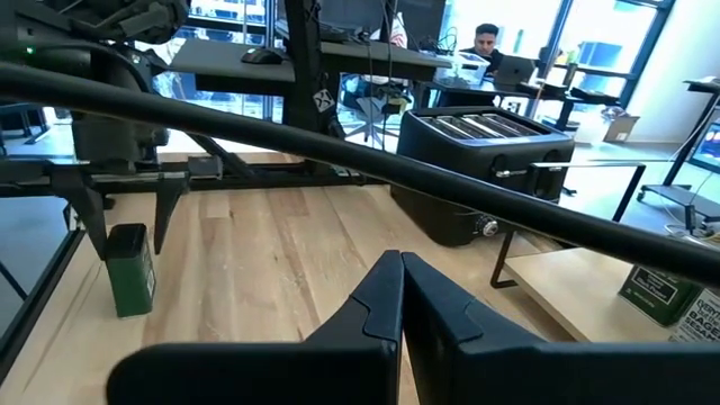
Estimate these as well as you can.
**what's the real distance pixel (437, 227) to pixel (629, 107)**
486 centimeters

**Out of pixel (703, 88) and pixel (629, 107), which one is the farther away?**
pixel (629, 107)

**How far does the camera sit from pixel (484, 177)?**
53 centimeters

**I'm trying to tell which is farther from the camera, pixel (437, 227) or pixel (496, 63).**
pixel (496, 63)

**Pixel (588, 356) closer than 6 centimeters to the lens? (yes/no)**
yes

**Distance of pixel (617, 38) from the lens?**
389 centimeters

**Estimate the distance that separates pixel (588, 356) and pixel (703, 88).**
408 centimeters

